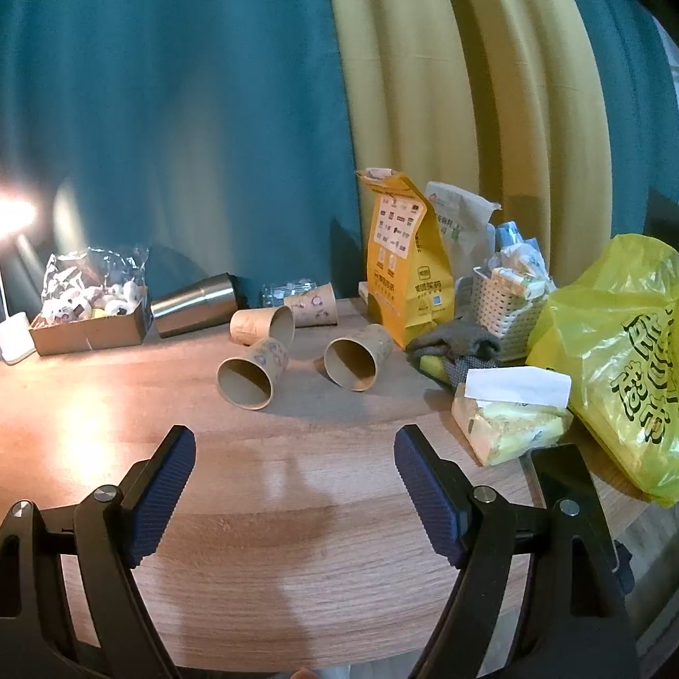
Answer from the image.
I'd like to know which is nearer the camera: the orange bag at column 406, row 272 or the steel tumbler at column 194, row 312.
orange bag

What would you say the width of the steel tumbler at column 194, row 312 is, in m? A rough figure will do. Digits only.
0.08

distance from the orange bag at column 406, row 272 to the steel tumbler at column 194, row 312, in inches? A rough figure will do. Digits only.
14

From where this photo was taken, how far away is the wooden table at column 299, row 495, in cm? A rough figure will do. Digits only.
27

